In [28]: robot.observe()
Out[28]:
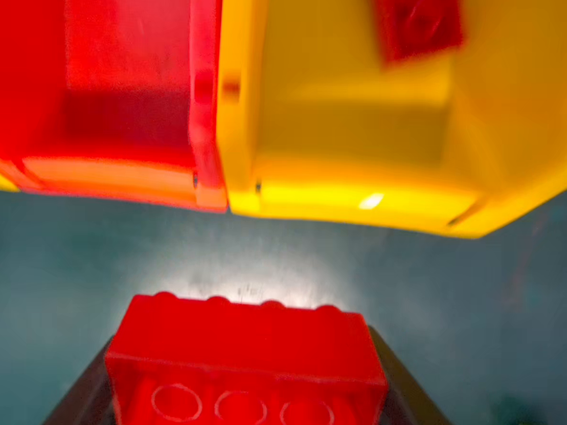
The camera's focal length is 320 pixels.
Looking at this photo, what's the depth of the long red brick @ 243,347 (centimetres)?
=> 7.7 centimetres
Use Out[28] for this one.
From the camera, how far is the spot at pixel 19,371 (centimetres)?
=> 23.0 centimetres
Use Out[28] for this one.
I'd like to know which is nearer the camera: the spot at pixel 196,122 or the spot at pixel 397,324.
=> the spot at pixel 196,122
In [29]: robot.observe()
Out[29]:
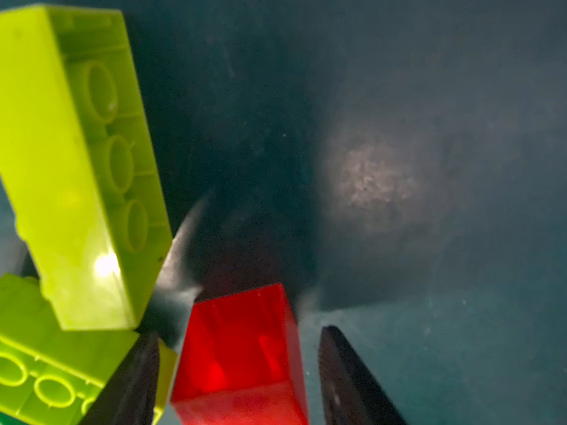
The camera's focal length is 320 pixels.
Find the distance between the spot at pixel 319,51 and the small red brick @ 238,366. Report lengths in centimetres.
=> 7.8 centimetres
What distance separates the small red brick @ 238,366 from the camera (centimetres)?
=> 8.9 centimetres
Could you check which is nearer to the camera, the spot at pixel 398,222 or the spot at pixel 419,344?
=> the spot at pixel 398,222
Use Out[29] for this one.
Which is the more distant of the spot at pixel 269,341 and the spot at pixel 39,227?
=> the spot at pixel 269,341
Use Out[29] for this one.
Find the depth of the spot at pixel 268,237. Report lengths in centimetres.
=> 10.1 centimetres
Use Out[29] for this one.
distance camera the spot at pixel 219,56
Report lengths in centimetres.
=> 7.6 centimetres
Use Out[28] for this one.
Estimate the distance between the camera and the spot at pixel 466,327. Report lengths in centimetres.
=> 22.2 centimetres
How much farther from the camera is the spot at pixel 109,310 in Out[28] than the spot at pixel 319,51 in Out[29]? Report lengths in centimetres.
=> 13.8 centimetres
